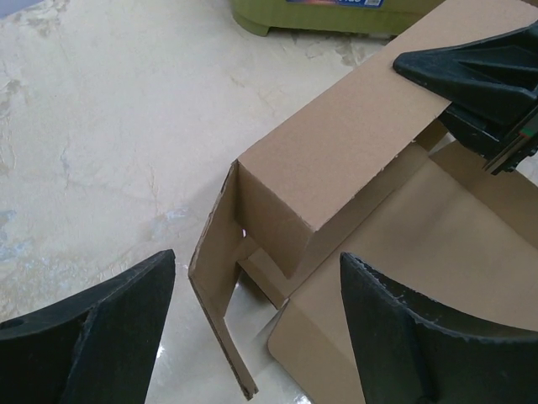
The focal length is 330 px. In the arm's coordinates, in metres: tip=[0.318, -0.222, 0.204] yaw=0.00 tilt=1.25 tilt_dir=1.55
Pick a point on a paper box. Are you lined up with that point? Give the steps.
Paper box: at (345, 178)
Where the gripper would land if lowered straight down: (248, 305)
Offset right in the picture ≈ 0.045 m
Offset up in the picture ≈ 0.044 m
Picture right, in the arm's axes = (cos(yaw), sin(yaw)) = (cos(0.00), sin(0.00)) = (1.000, 0.000)
Picture up, in the arm's axes = (-sin(yaw), cos(yaw)) = (0.000, 1.000)
Move = offset right · picture right + offset up · picture up = 0.045 · (1.000, 0.000) + 0.044 · (0.000, 1.000) = (0.045, 0.044) m
Target = tip + move = (0.318, -0.222) + (0.045, 0.044) = (0.363, -0.178) m
Length of the move = √(0.045² + 0.044²) = 0.063 m
Lined up (within 0.02 m)? 0.063 ≥ 0.02, so no
